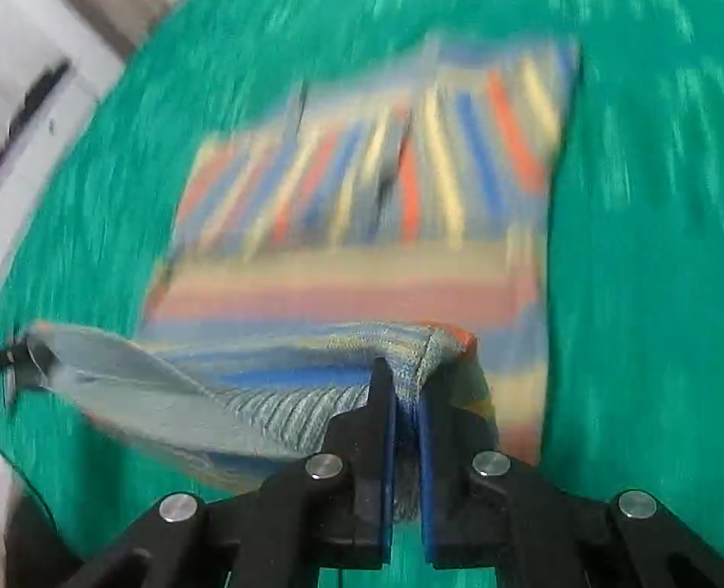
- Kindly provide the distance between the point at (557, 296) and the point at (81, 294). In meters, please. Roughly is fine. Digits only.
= 0.56
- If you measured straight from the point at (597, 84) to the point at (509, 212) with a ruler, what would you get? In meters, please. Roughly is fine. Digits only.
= 0.12
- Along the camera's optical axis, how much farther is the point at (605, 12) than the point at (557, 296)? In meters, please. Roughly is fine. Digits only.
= 0.06
